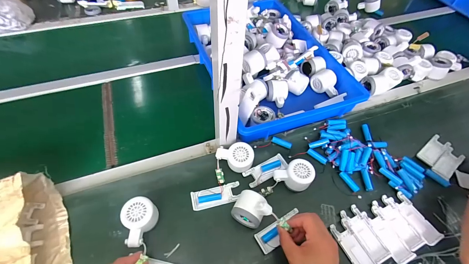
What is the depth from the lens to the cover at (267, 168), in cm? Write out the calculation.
Edges: (248, 185), (287, 164)
Actual span across the view ≈ 9.9 cm
Apparent span = √((287 - 248)² + (185 - 164)²) = 44 px
Focal length ≈ 230 px
Depth = focal length · actual span / apparent span = 230 · 9.9 / 44 = 51.8 cm
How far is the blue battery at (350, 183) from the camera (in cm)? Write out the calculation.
Edges: (340, 172), (357, 191)
Actual span across the view ≈ 5.8 cm
Apparent span = √((357 - 340)² + (191 - 172)²) = 25 px
Depth = focal length · actual span / apparent span = 230 · 5.8 / 25 = 53.4 cm
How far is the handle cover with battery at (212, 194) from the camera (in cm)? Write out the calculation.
Edges: (190, 197), (239, 185)
Actual span across the view ≈ 10.4 cm
Apparent span = √((239 - 190)² + (197 - 185)²) = 50 px
Depth = focal length · actual span / apparent span = 230 · 10.4 / 50 = 47.8 cm
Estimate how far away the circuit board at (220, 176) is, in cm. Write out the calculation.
Edges: (218, 168), (221, 183)
Actual span across the view ≈ 3.3 cm
Apparent span = √((221 - 218)² + (183 - 168)²) = 15 px
Depth = focal length · actual span / apparent span = 230 · 3.3 / 15 = 50.6 cm
